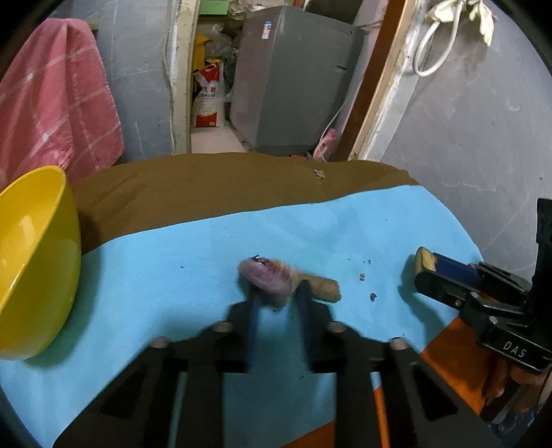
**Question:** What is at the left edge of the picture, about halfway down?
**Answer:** It is a yellow, rounded container resembling a bowl, only partly in view.

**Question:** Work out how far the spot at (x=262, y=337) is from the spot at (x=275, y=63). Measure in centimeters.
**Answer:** Approx. 99.2 cm

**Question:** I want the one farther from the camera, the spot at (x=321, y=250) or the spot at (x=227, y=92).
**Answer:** The spot at (x=227, y=92)

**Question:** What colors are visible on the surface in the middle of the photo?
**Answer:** The surface is light blue with brown and orange areas toward its edges.

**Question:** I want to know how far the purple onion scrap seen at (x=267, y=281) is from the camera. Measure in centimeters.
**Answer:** Approx. 10.7 cm

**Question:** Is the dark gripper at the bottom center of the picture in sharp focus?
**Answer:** No, the dark gripper at the bottom center appears blurred.

